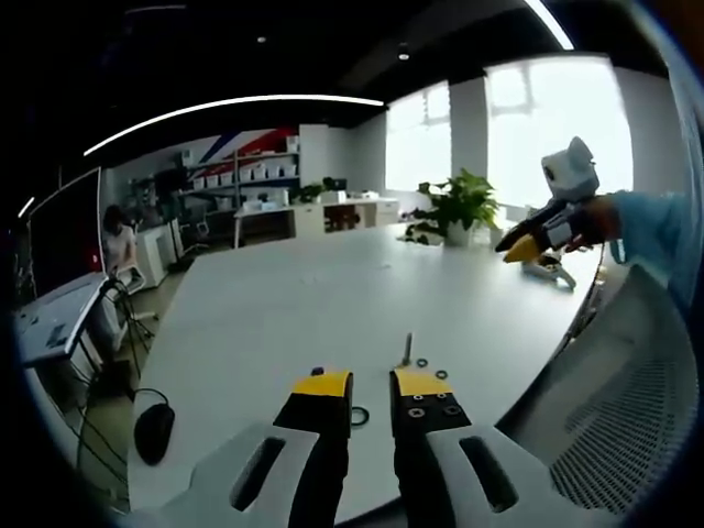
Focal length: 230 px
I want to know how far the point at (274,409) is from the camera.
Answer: 26.9 cm
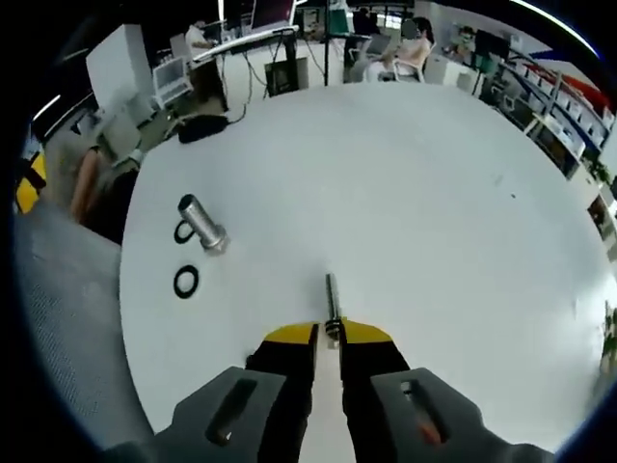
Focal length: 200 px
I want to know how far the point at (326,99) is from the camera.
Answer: 38.4 cm
